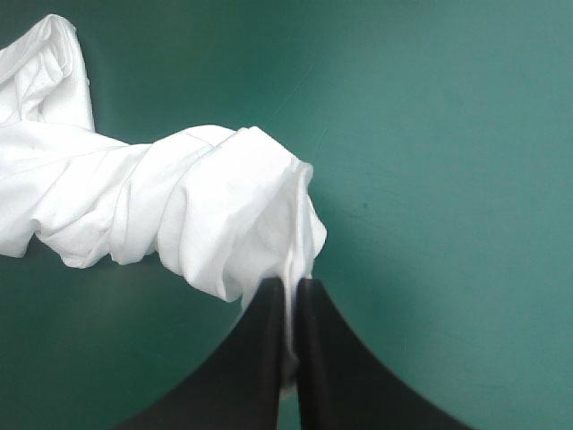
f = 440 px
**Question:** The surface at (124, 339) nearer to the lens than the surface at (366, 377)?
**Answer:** no

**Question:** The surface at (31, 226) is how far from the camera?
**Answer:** About 34.3 cm from the camera.

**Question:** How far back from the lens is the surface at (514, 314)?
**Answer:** 29.9 cm.

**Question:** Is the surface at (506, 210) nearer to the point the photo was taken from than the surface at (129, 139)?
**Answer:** yes

